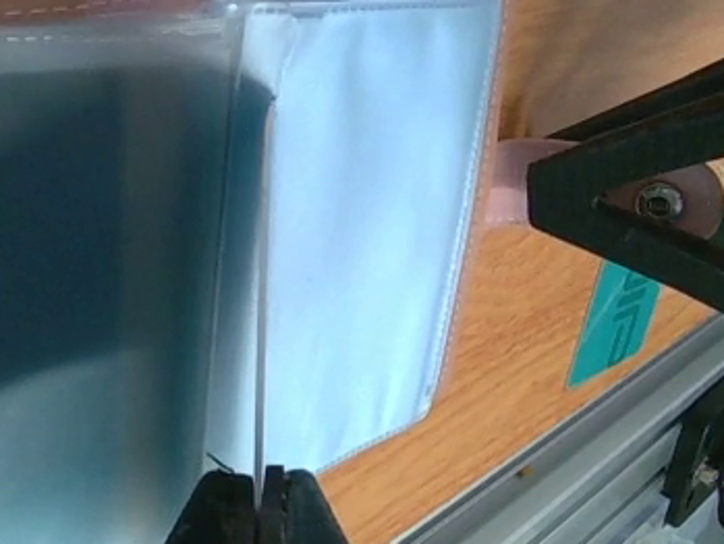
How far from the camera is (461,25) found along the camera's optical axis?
0.491 feet

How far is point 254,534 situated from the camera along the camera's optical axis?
0.259 ft

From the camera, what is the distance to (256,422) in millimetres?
145

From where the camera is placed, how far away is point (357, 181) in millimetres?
144

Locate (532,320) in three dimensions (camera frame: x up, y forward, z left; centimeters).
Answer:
(-1.4, 24.2, -4.8)

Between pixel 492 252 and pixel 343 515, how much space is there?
0.248ft

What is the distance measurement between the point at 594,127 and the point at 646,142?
0.026 meters

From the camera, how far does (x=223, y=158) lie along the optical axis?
0.122 meters

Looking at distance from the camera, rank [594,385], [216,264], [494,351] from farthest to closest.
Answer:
1. [594,385]
2. [494,351]
3. [216,264]

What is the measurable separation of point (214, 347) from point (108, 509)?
0.031 metres

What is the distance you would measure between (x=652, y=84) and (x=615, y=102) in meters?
0.020

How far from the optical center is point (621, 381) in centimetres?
33.1

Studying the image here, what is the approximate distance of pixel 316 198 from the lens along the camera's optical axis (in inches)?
5.43

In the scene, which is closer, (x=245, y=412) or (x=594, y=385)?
(x=245, y=412)

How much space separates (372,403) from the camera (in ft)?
0.569

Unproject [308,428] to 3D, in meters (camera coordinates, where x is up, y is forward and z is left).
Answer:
(-0.030, 0.159, 0.011)

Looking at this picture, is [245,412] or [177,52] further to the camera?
[245,412]

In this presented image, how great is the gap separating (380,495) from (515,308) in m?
0.062

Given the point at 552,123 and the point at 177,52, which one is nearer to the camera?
the point at 177,52

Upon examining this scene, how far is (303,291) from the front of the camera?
143mm

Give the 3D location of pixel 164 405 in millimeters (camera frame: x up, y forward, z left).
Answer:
(-22, 132, 32)

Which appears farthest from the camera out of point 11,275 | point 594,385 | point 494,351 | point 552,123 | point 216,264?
point 594,385
